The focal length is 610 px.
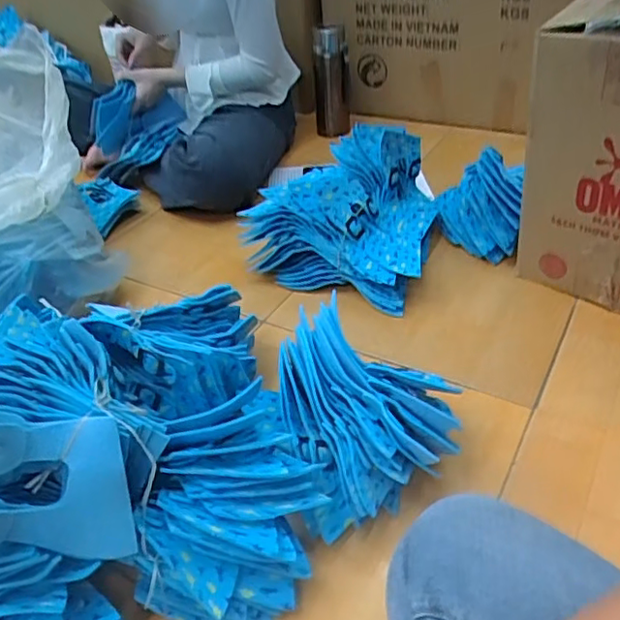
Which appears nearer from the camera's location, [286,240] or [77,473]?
[77,473]

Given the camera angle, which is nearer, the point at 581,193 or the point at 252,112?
the point at 581,193

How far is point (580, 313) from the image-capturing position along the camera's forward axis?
2.868 feet

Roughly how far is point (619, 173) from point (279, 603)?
2.061 ft

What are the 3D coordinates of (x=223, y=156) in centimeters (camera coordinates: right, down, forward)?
(-16.6, -29.4, 116.1)

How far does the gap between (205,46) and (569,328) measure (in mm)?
1013

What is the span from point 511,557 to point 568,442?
0.33 metres

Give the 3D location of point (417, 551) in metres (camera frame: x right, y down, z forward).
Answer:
(0.076, 0.171, 0.429)

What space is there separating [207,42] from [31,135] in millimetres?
518

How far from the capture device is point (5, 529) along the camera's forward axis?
45.9cm

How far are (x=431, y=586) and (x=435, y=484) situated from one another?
0.25 meters

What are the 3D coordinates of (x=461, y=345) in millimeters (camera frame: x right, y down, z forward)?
(219, 51, 876)

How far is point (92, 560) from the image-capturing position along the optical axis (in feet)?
1.65

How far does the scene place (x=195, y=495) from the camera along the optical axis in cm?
54.2

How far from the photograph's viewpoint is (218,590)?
0.53 meters

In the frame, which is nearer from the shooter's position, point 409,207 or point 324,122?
point 409,207

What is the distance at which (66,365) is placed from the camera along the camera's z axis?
52.4 centimetres

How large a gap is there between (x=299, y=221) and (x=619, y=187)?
1.413 feet

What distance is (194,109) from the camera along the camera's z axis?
1382 mm

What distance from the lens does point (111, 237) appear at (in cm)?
117.4

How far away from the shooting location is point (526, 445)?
0.69 m

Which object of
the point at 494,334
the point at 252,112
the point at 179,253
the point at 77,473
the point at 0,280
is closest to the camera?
the point at 77,473

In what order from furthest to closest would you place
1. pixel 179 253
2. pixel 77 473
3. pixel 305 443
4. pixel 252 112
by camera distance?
pixel 252 112 → pixel 179 253 → pixel 305 443 → pixel 77 473
